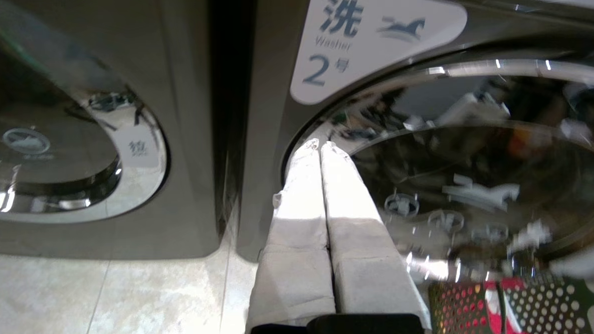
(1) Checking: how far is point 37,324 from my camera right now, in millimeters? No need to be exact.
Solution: 840 mm.
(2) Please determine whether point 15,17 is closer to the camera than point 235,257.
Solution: Yep.
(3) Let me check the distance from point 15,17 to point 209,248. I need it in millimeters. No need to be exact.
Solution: 749 mm.
